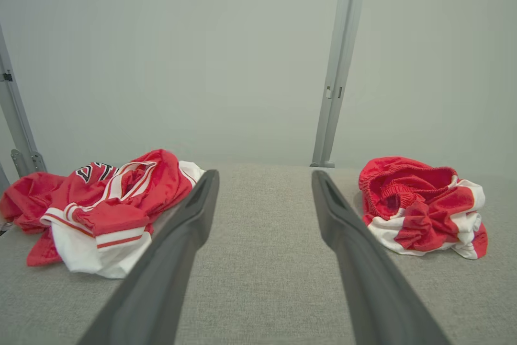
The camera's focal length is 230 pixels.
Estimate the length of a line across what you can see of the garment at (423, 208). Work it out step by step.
Actual span ≈ 12.6 cm
Edges: (420, 255), (426, 164)
Apparent span = √((426 − 420)² + (255 − 164)²) = 91 px
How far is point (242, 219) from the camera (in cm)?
33.1
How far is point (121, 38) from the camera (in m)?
0.670
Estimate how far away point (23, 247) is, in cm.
27.5
